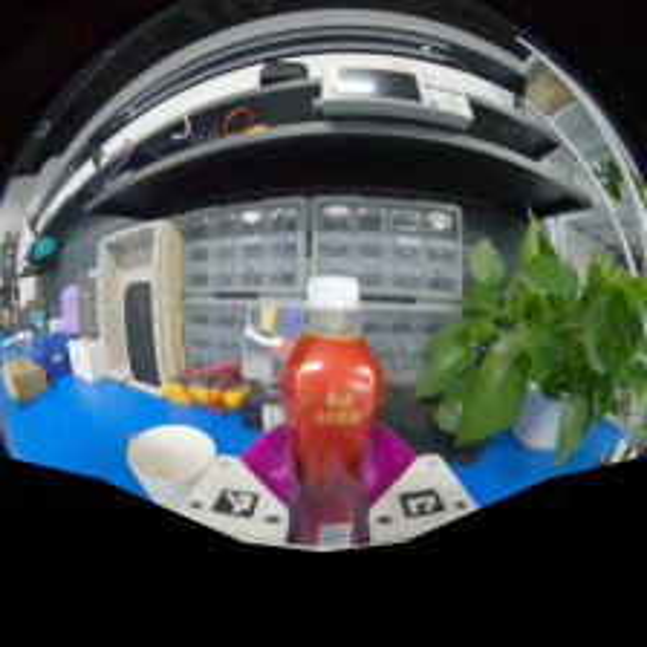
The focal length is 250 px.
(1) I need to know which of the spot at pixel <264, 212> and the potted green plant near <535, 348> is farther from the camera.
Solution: It's the spot at pixel <264, 212>.
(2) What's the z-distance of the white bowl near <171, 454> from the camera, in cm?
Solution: About 19.3 cm.
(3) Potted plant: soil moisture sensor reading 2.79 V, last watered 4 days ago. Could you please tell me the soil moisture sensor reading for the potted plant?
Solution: It is 2.79 V.
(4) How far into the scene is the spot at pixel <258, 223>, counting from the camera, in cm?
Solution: 43.9 cm.
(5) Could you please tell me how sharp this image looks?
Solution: The image looks rather soft and low in resolution, so fine details are blurry.
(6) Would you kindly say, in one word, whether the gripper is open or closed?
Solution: Open
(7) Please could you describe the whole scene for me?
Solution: A gripper with purple pads is at a bright blue work surface, with a bottle of red liquid between its fingers. A white cup stands to the left and a leafy green plant in a white pot to the right. Behind them are clear-fronted storage drawers, with a dark shelf above holding a piece of equipment with a screen.
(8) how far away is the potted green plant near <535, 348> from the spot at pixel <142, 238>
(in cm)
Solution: It's about 68.4 cm.
